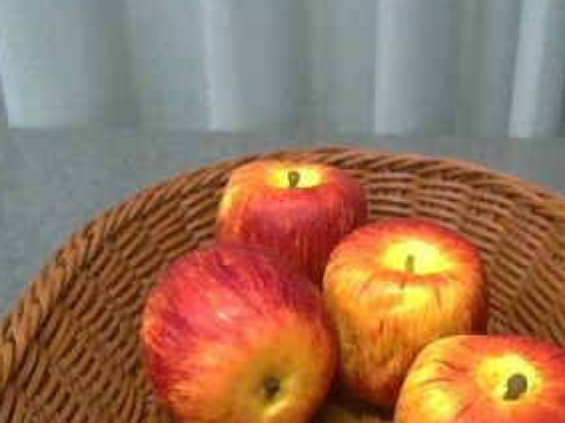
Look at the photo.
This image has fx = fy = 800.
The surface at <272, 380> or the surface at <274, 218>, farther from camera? surface at <274, 218>
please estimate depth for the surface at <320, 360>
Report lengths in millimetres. 284
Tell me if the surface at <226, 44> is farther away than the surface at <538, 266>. yes
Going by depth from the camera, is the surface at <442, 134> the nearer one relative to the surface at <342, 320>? no
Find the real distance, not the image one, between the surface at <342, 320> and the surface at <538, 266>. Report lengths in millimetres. 109
